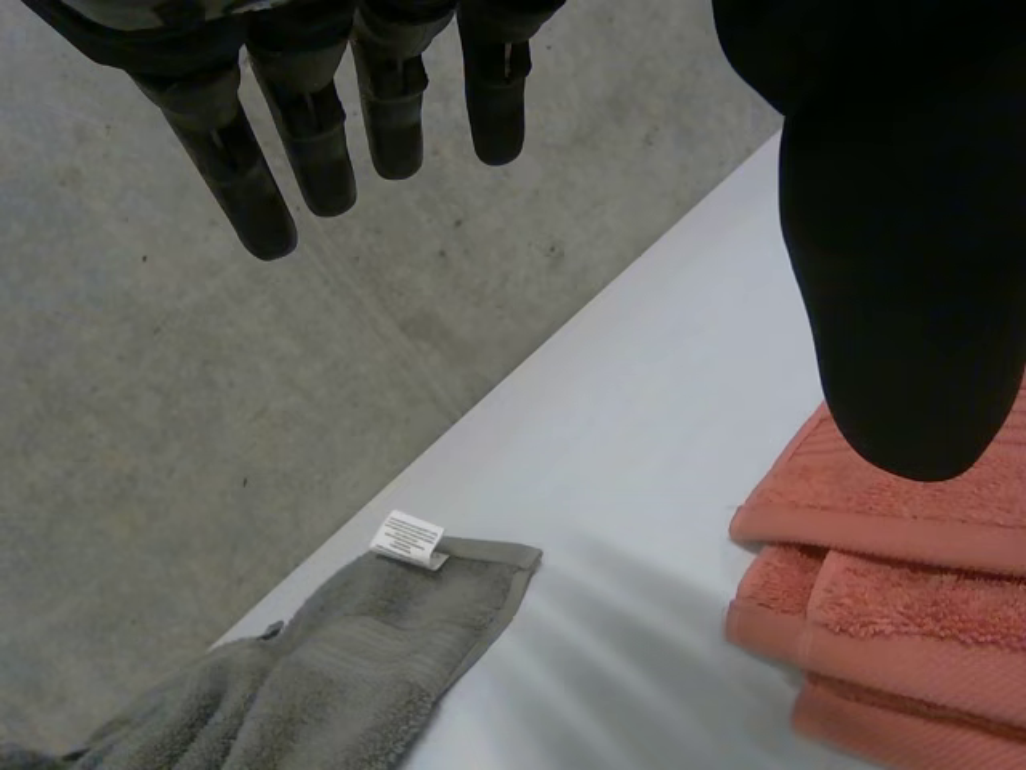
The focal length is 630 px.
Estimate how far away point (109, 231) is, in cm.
56.3
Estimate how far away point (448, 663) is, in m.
0.31
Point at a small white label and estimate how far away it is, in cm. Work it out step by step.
Location: (407, 538)
Edge pixels: (405, 560), (418, 519)
Apparent size = √((418 − 405)² + (560 − 519)²) = 43 px
Actual size ≈ 2.4 cm
Depth = focal length × actual size / apparent size = 630 × 2.4 / 43 = 35.2 cm
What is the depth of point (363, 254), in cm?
65.7
